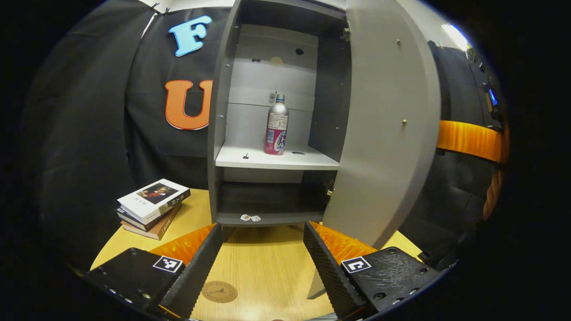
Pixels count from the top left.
Estimate how far from the lens point (217,134) is.
=> 35.6 cm
Which object has the greater depth, point (283,68) or point (267,253)?
=> point (283,68)
Farther one, point (229,139) or point (365,156)?
=> point (229,139)
Is distance camera to point (197,36) smaller than 40 cm?
=> no
